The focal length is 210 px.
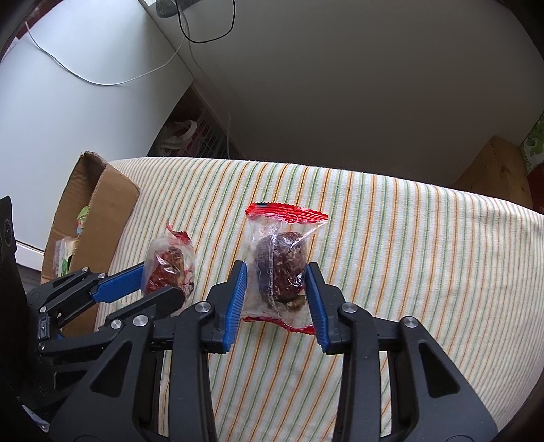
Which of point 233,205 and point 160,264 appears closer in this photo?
point 160,264

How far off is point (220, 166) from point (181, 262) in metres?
0.108

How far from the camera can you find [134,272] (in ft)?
0.396

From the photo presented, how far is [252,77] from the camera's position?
0.488 m

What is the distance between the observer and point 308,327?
111 mm

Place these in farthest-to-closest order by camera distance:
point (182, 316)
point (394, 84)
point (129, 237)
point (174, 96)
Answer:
point (174, 96) > point (394, 84) > point (129, 237) > point (182, 316)

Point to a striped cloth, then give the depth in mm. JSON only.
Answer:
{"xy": [408, 255], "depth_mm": 124}

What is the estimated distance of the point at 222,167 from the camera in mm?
195

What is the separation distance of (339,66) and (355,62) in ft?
0.140

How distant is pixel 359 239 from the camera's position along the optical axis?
0.139m

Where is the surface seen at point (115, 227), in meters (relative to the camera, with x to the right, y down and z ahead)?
(-0.187, 0.014, 0.198)

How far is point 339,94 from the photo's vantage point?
47.1cm

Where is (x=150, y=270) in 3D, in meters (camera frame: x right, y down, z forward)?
(-0.080, 0.036, 0.117)

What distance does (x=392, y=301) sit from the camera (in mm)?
118

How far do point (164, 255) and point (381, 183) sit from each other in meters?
0.165

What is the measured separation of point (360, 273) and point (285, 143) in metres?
0.708

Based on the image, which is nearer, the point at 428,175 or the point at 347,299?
the point at 347,299

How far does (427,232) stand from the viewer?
0.124 meters
